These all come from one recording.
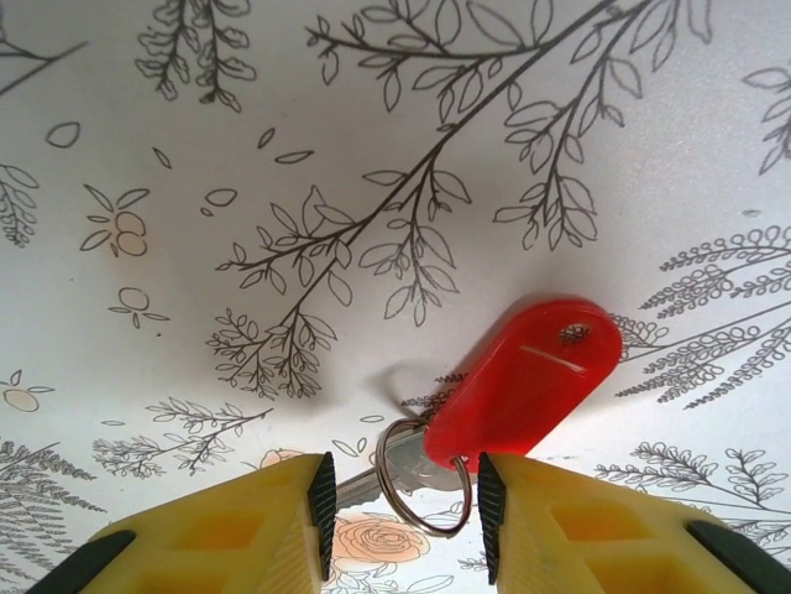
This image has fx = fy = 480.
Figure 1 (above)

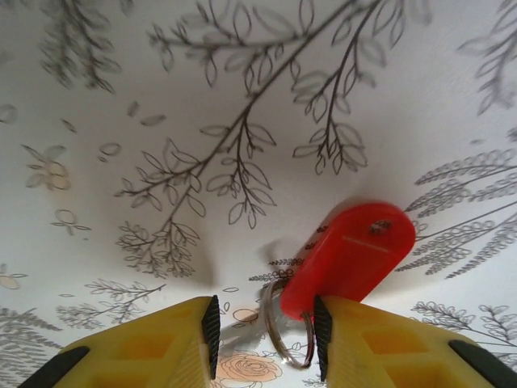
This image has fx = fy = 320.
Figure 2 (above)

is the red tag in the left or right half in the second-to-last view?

right

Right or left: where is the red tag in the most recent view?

right

